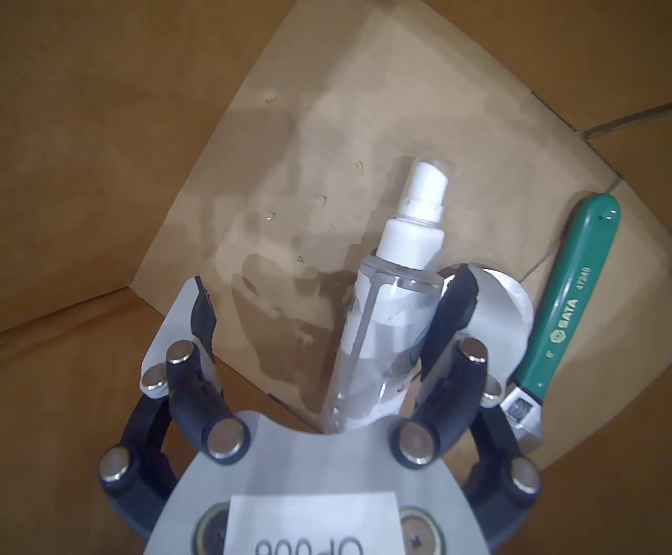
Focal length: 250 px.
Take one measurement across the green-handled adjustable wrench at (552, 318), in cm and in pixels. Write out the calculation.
Physical span: about 2.1 cm
Endpoints: (537, 313), (576, 327)
Apparent span = sqrt((576 - 537)^2 + (327 - 313)^2) = 41 px
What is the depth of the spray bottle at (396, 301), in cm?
10.5
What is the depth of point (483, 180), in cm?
12.2
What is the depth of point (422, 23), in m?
0.11
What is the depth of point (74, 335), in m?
0.11
